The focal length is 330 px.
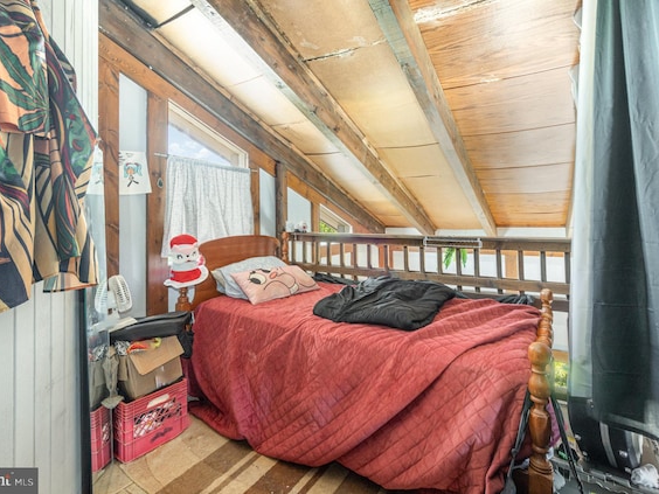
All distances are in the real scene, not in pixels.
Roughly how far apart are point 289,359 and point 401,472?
2.30 ft

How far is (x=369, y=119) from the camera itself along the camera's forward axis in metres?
2.75

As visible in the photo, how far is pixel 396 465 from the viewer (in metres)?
1.31

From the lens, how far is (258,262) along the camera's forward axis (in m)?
2.80

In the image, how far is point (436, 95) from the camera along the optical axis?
2.20 m

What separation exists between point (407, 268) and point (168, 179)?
2014 millimetres

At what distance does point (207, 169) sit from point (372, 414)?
231 centimetres

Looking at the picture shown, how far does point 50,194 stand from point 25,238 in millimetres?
145

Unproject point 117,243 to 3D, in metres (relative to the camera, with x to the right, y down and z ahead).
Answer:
(-1.45, -0.02, 2.28)

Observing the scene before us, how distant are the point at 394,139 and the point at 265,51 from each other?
131 cm

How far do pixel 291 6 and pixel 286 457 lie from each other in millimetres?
2413

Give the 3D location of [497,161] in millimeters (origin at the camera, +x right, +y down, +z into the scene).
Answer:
(1509, -767, 2971)

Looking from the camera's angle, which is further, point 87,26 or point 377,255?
point 377,255

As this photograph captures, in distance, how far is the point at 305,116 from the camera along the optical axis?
2.62 metres

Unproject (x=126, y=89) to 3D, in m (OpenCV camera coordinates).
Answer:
(-1.42, -1.10, 2.33)

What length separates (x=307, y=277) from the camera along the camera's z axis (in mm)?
2642

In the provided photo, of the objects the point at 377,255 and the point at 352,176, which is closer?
the point at 352,176

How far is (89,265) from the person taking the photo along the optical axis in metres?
0.99

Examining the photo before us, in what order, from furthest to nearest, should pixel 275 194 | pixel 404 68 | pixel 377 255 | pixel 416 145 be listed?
pixel 377 255 > pixel 275 194 > pixel 416 145 > pixel 404 68

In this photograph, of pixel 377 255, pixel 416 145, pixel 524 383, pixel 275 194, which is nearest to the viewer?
pixel 524 383

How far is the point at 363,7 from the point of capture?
180cm

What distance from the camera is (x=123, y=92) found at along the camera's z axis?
2.31 metres

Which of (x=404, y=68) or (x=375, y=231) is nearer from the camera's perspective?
(x=404, y=68)
